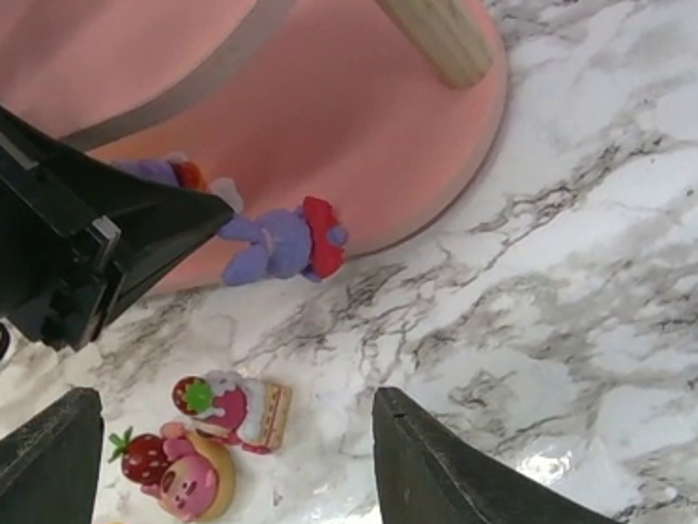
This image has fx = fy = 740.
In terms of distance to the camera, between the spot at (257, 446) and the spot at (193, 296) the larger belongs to the spot at (193, 296).
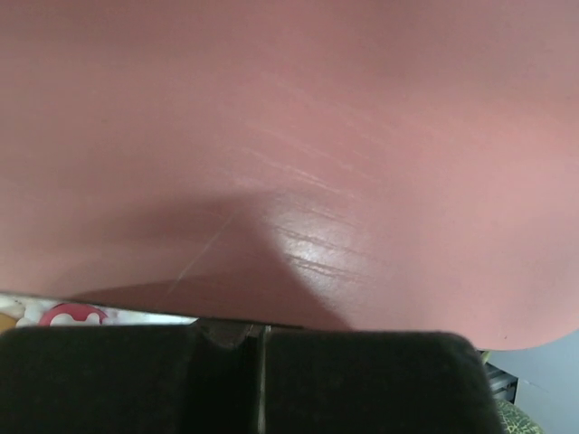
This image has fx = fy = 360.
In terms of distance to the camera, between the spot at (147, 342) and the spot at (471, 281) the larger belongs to the spot at (471, 281).
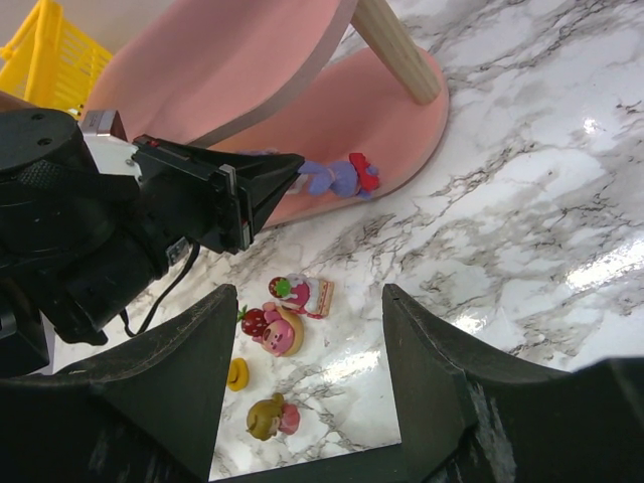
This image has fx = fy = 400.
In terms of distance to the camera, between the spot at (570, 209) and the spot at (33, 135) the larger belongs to the spot at (570, 209).
